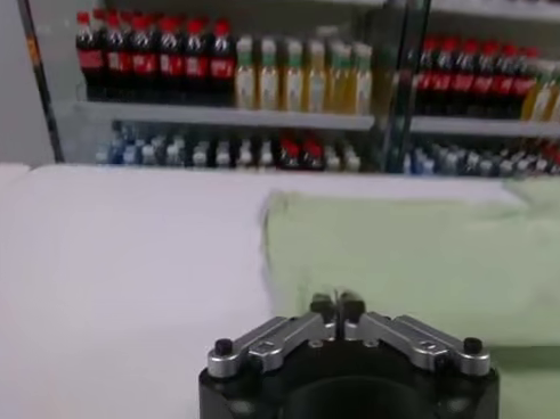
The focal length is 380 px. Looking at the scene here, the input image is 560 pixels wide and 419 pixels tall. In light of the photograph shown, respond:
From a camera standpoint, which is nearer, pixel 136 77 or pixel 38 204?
pixel 38 204

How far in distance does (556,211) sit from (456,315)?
0.900ft

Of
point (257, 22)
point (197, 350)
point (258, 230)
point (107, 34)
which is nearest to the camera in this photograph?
point (197, 350)

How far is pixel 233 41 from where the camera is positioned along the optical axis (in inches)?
44.10

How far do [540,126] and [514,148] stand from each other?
0.248m

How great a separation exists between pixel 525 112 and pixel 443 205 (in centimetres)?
108.2

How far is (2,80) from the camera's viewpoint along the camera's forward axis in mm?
1670

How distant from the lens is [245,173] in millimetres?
497

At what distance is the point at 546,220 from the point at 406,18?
776 mm

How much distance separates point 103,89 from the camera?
3.736 ft

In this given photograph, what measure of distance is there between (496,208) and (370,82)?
2.677ft

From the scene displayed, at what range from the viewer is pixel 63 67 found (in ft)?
3.501

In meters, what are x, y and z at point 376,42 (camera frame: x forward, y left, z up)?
(1.137, -0.299, 0.512)

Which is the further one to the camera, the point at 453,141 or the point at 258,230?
the point at 453,141

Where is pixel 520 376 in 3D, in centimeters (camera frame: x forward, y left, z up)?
(22.9, -15.7, -10.9)

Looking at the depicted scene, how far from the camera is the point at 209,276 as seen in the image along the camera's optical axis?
12.19 inches

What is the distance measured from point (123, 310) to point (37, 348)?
0.052 m

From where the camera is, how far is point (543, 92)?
1.183 metres

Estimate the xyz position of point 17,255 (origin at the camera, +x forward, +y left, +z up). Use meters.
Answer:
(0.325, 0.213, -0.038)

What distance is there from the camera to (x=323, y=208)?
1.355 ft

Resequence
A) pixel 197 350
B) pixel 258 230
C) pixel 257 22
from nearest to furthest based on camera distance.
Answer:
pixel 197 350, pixel 258 230, pixel 257 22

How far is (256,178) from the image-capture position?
0.487 metres

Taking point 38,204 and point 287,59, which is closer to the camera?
point 38,204
